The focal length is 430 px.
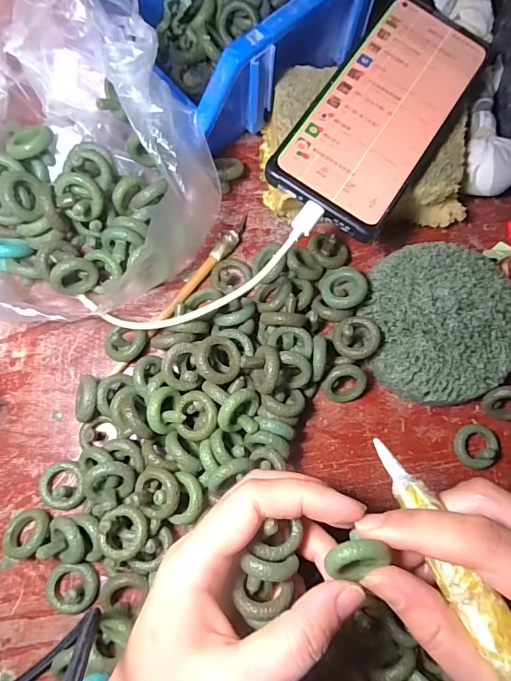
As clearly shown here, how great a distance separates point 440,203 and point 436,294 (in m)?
0.067

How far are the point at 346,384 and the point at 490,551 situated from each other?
0.137 m

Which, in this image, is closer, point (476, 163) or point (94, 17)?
point (94, 17)

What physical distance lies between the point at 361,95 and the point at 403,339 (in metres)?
0.149

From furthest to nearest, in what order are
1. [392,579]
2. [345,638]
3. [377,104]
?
[377,104] > [345,638] > [392,579]

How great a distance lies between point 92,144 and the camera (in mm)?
272

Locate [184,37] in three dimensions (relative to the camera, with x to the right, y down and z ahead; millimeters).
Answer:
(-49, -211, 311)

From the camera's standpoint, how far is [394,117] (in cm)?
26.0

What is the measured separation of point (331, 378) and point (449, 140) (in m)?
0.169

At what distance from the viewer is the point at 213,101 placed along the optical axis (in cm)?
25.2

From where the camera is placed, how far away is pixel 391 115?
260mm

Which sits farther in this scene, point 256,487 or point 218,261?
point 218,261

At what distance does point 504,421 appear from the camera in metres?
0.271

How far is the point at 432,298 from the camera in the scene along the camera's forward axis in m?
0.265

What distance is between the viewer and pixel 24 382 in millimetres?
270

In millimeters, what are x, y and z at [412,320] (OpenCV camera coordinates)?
(96, -12, 259)

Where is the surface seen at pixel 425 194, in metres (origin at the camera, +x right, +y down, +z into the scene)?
(0.106, -0.090, 0.266)

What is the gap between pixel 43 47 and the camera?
0.273 m

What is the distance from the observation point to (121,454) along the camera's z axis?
248 mm

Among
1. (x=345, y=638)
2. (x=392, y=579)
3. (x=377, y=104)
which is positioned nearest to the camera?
(x=392, y=579)

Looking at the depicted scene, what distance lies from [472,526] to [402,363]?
0.116 m

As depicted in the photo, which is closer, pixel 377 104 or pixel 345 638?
pixel 345 638

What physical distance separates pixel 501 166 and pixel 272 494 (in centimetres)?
25.5
